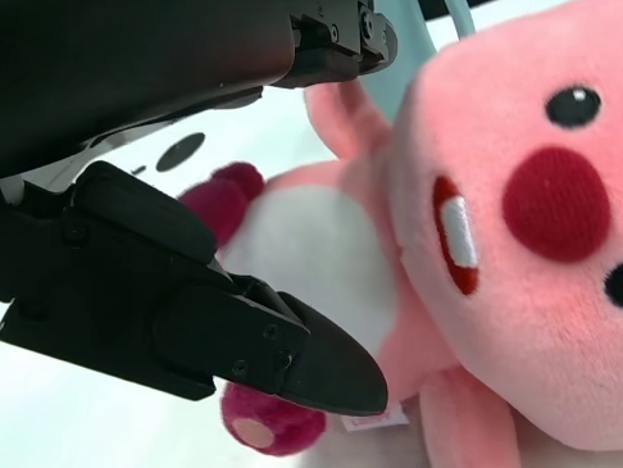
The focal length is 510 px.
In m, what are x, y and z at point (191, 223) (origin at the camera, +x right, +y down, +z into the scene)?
(-0.022, -0.002, 0.093)

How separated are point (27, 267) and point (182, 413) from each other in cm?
18.5

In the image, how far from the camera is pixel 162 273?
0.089 meters

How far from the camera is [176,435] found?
0.237m

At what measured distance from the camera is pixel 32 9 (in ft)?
0.194

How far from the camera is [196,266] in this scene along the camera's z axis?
3.63 inches

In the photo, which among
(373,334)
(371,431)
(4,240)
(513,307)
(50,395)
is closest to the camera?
(4,240)

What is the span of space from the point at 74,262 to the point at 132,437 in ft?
0.653

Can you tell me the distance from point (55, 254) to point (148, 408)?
20.3cm

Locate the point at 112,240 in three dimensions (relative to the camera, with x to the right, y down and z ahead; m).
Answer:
(-0.033, 0.001, 0.084)

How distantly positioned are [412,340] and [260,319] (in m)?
0.057

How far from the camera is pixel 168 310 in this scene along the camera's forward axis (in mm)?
90

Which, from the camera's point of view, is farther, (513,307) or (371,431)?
(371,431)

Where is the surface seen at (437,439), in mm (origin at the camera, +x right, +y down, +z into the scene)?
(35, 56, 143)

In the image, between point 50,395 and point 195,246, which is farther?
point 50,395

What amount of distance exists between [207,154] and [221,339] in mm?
396

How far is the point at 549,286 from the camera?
0.101m

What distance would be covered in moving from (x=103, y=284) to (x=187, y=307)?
0.015 meters

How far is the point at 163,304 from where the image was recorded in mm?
89

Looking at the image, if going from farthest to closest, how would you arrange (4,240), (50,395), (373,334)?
(50,395) > (373,334) > (4,240)

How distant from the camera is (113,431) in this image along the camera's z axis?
26.1cm

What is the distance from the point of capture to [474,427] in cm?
14.1

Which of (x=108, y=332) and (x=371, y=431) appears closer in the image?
(x=108, y=332)
